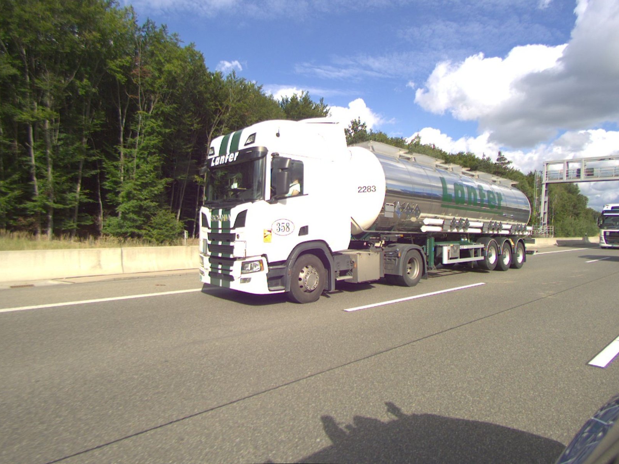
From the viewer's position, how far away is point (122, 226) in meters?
33.5

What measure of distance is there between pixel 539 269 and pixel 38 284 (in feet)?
53.4

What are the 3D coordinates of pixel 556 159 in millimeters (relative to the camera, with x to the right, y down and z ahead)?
(31047, -8867, 49641)

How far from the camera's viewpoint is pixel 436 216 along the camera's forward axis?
1196cm

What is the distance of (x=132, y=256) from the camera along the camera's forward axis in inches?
463

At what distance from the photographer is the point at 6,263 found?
9.61 meters

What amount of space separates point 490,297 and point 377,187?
355 cm

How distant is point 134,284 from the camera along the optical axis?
9875 millimetres

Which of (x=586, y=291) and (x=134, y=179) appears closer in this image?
(x=586, y=291)

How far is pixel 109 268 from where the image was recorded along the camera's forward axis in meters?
11.2

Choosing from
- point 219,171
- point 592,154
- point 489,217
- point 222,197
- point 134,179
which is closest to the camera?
point 219,171

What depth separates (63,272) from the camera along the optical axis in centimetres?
1039

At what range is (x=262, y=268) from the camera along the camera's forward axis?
747 centimetres

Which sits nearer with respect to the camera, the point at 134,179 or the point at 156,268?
the point at 156,268

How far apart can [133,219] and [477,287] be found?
31.1 meters

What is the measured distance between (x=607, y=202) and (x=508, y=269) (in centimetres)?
3165

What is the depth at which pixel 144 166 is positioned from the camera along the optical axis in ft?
110

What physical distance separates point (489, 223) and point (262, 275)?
9.71 m

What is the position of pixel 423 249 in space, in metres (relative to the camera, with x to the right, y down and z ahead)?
(3.09, 0.45, 10.63)

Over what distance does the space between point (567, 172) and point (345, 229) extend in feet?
169

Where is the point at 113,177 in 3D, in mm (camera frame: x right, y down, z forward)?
(-17913, -4795, 34336)

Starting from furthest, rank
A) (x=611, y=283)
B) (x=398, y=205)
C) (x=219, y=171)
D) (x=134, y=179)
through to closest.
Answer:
(x=134, y=179)
(x=611, y=283)
(x=398, y=205)
(x=219, y=171)
